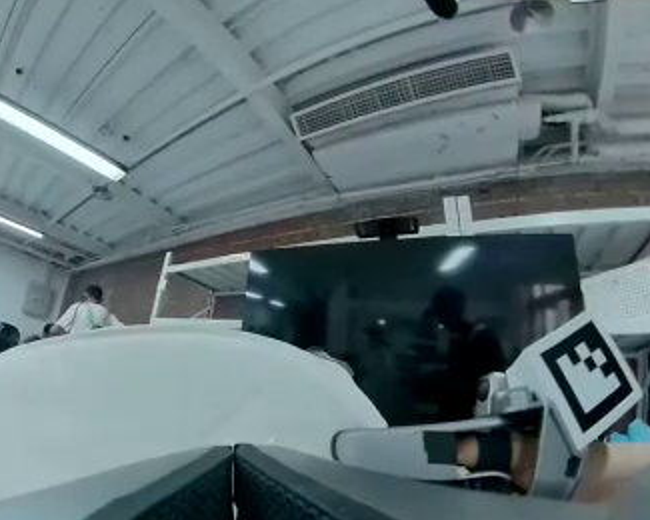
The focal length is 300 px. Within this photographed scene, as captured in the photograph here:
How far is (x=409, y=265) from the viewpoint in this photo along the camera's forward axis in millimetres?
1093

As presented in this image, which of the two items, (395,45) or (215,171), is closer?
(395,45)

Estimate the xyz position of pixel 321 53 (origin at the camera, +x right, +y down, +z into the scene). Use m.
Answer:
(0.033, -1.077, 1.482)

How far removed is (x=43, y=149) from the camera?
1881mm

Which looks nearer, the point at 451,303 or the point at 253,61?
the point at 451,303

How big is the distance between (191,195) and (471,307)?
2876 millimetres

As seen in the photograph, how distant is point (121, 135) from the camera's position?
6.889 feet

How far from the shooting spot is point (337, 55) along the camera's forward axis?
5.534 ft

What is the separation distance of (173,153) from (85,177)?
921mm

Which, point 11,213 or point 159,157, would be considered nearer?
point 159,157

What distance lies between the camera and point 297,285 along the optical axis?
118.2cm

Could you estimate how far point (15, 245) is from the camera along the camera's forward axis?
3.056 metres

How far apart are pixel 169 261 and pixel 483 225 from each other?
2.060 metres

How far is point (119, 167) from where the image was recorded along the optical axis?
6.354 ft

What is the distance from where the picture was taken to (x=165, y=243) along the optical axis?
3.255 meters

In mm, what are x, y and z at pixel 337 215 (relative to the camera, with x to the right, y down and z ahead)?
(101, -364, 2508)

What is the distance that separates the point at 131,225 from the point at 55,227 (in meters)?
1.312

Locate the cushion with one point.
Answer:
(99, 405)
